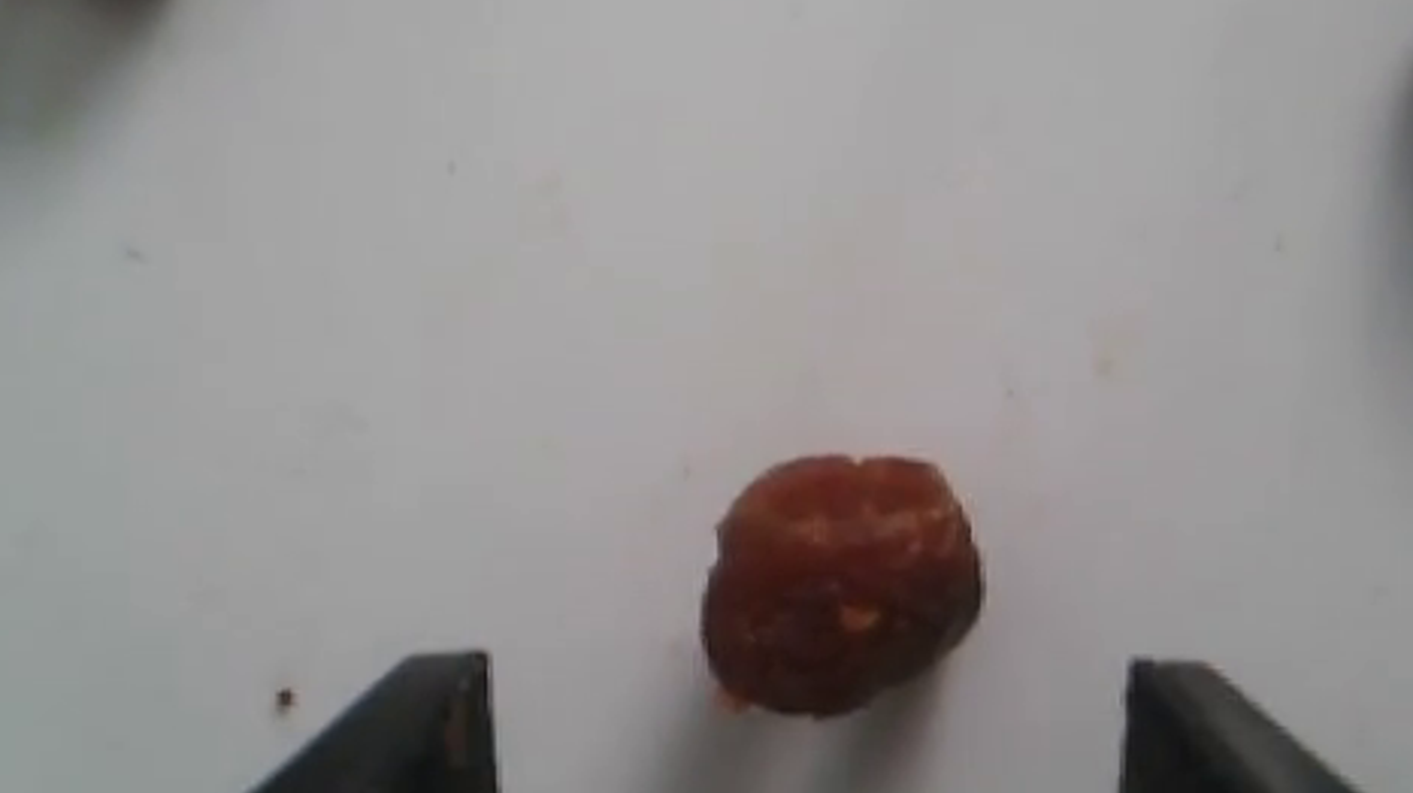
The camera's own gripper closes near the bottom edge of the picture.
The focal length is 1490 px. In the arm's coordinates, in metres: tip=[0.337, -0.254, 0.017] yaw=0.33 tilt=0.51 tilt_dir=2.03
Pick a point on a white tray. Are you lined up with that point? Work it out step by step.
White tray: at (636, 110)
Spot straight below the gripper: (844, 724)
Error right in the image ~ -0.023 m
Error up in the image ~ 0.067 m
Image right, in the arm's axes = (cos(yaw), sin(yaw)) = (cos(0.33), sin(0.33)) = (0.946, 0.324)
Image up, in the arm's axes = (-sin(yaw), cos(yaw)) = (-0.324, 0.946)
Move = error right * image right + error up * image up = -0.023 * (0.946, 0.324) + 0.067 * (-0.324, 0.946) = (-0.043, 0.056) m
Target = tip + move = (0.337, -0.254) + (-0.043, 0.056) = (0.294, -0.198) m
Distance to move = sqrt((-0.043)**2 + 0.056**2) = 0.071 m
Lined up (within 0.02 m)? 0.071 >= 0.02, so no
